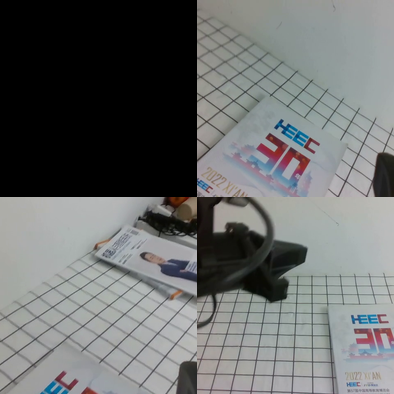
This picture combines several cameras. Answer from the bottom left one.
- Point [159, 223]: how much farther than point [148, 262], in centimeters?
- Point [159, 223] sits 22.8 centimetres further back.
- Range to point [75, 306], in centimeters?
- Around 76.4 centimetres.
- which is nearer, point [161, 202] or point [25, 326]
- Point [25, 326] is the nearer one.
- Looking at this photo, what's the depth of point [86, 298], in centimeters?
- Maybe 79.7 centimetres.
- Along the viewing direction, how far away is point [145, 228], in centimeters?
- About 114.7 centimetres.
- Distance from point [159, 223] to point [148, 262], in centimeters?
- Close to 28.0 centimetres.
